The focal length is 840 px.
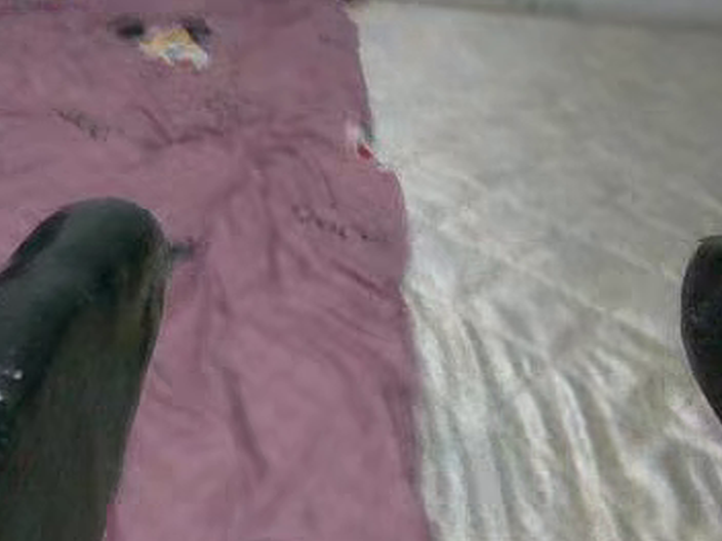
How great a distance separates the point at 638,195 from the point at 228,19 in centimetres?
59.8

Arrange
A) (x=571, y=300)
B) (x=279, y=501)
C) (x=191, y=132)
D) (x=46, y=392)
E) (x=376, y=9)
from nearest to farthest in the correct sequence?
(x=46, y=392)
(x=279, y=501)
(x=571, y=300)
(x=191, y=132)
(x=376, y=9)

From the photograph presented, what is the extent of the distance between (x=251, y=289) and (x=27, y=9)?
631mm

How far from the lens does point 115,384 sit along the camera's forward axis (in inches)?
3.45

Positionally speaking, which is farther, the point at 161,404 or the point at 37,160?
the point at 37,160

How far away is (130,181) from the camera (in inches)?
31.84

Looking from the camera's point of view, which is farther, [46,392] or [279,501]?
[279,501]

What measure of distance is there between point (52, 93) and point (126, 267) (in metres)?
0.91

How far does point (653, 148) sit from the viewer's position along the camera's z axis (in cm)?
102.6

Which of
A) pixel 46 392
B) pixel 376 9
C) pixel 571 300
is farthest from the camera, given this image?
pixel 376 9

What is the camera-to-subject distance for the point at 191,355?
2.036ft

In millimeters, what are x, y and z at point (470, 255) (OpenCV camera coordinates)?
(104, -16, 798)

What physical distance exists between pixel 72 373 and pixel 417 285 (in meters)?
0.68

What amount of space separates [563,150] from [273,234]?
415mm

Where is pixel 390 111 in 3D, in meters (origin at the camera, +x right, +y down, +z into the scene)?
(0.036, -0.199, 1.026)

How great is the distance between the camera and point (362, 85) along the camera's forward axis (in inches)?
41.46

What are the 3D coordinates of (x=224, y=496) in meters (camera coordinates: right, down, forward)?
(-0.084, 0.138, 0.524)

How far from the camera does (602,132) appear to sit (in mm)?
1048

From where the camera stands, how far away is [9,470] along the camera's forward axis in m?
0.06

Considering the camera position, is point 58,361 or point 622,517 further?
point 622,517

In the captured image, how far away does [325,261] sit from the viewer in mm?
734

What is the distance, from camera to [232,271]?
0.71m

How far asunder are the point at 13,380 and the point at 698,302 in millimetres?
76
